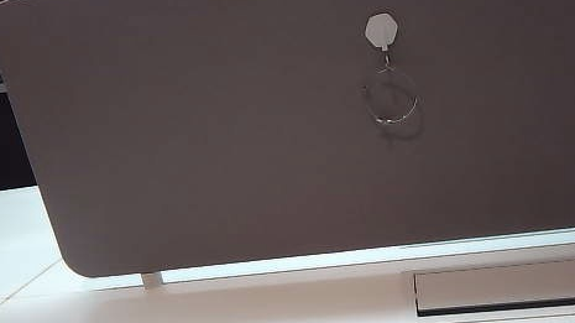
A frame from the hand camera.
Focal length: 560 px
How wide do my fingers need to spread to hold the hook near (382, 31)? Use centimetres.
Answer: ~3.0 cm
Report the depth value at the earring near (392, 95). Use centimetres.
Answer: ~57.3 cm
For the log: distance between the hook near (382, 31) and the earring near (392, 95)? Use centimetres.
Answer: ~6.3 cm
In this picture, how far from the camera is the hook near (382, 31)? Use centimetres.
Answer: ~55.2 cm
